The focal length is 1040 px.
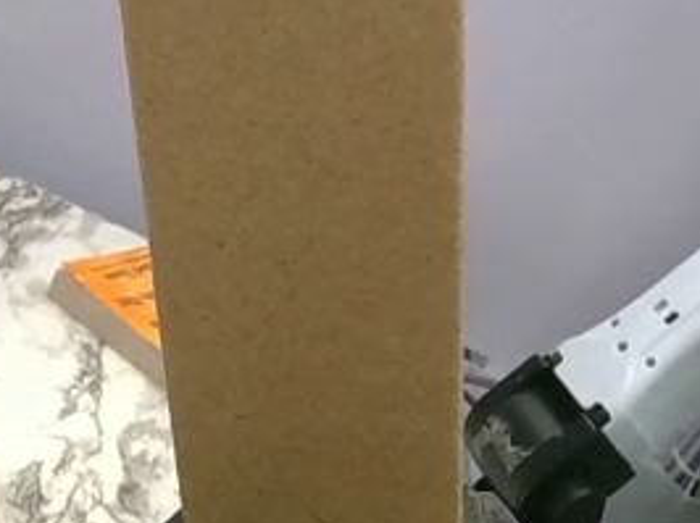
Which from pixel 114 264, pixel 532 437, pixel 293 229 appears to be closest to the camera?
pixel 293 229

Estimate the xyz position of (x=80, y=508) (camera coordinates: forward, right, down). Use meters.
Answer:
(0.522, -0.138, 0.127)

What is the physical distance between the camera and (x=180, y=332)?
102 mm

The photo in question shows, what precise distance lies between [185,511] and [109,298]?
571mm

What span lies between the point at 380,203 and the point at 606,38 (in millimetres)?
723

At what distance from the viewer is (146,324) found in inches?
25.99

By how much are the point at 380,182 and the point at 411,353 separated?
0.018 m

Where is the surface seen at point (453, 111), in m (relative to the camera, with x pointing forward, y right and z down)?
(0.095, 0.009, -0.013)

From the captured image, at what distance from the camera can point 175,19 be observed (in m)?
0.092

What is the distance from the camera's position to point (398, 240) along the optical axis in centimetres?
9.9

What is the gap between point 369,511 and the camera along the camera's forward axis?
0.353ft

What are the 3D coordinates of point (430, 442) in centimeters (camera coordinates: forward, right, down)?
(10.5, 0.8, 1.9)

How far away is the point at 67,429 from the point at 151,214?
50.2 cm

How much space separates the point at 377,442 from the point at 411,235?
2.2 cm

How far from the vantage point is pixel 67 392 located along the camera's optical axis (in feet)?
1.965

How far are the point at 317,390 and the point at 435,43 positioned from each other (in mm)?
35

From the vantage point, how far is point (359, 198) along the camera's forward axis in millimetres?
98

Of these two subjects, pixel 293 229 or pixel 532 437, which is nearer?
pixel 293 229

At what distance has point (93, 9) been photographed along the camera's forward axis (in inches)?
30.89

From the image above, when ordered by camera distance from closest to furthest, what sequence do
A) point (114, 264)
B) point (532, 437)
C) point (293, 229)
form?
point (293, 229)
point (532, 437)
point (114, 264)

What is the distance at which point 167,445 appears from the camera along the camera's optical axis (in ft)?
1.973
